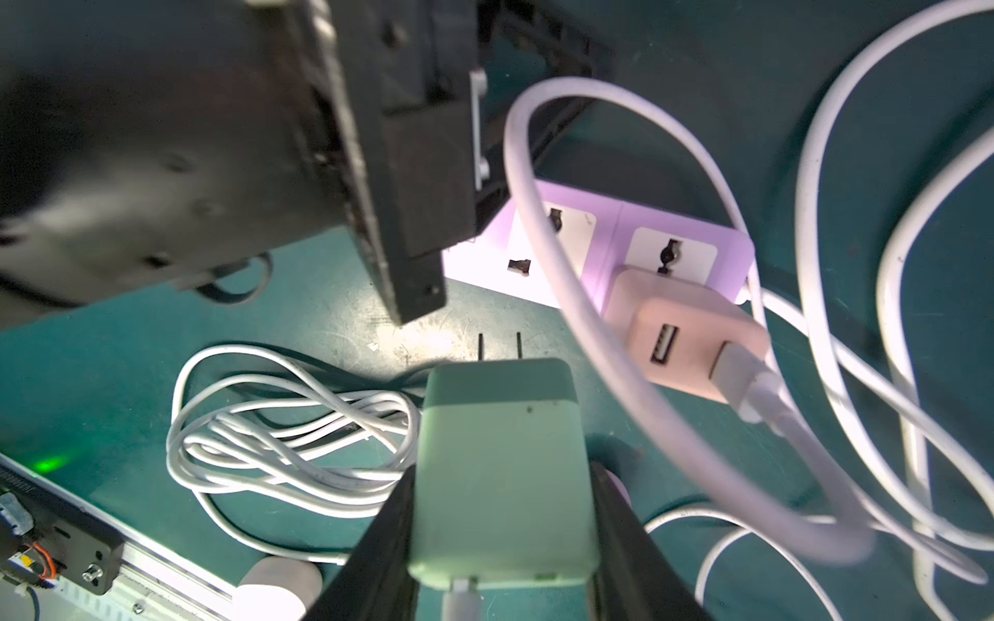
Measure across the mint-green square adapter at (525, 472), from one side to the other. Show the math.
Actual span ≈ 3.9 cm
Edge pixels: (415, 477), (588, 470)
Apparent span = sqrt((588 - 415)^2 + (477 - 470)^2) = 173 px
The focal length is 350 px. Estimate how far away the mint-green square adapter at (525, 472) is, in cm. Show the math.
Distance = focal length * actual span / apparent span = 350 * 3.9 / 173 = 7.9 cm
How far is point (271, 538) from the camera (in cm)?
27.2
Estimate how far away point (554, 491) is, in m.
0.076
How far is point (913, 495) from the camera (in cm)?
16.0
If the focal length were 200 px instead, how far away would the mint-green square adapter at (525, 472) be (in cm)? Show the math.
Distance = focal length * actual span / apparent span = 200 * 3.9 / 173 = 4.5 cm
